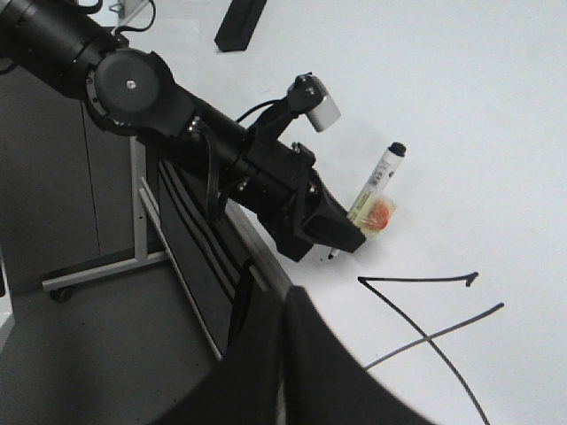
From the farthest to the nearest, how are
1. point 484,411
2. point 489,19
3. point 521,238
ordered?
point 489,19, point 521,238, point 484,411

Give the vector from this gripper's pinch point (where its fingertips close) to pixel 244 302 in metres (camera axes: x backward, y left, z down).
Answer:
(-0.584, 0.070, 0.129)

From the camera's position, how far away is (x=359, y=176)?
0.47 metres

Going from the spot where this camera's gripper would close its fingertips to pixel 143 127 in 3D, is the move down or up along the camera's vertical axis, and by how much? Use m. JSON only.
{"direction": "up", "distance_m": 0.084}

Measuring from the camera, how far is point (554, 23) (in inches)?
17.09

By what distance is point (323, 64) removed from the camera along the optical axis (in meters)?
0.56

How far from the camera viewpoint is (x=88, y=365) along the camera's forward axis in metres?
1.23

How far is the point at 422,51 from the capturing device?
0.50 m

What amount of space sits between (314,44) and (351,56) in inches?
2.57

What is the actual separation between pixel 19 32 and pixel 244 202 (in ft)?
0.61

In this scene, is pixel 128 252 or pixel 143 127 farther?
pixel 128 252

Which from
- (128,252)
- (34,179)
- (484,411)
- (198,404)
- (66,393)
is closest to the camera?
(198,404)

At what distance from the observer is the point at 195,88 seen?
26.55 inches

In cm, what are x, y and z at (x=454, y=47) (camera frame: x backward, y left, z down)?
(-48.0, -18.3, -17.1)

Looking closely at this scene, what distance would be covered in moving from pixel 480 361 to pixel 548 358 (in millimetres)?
49

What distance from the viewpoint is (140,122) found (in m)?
0.29

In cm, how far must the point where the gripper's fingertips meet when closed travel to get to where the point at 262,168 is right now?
21.5

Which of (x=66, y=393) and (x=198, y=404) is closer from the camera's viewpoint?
(x=198, y=404)

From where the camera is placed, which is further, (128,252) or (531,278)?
(128,252)

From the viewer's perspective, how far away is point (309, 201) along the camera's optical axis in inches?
13.71

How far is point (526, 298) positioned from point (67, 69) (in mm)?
383

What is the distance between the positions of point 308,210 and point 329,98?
3.49 inches

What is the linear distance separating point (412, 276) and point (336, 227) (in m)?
0.10

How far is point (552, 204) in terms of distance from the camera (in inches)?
14.72

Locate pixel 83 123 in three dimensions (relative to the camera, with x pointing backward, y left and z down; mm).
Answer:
(-999, 465, -182)

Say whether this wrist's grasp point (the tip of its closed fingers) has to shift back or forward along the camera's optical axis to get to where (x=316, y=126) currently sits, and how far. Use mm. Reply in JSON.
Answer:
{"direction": "forward", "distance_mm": 208}

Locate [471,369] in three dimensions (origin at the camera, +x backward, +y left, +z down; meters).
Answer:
(-0.355, -0.150, 0.135)
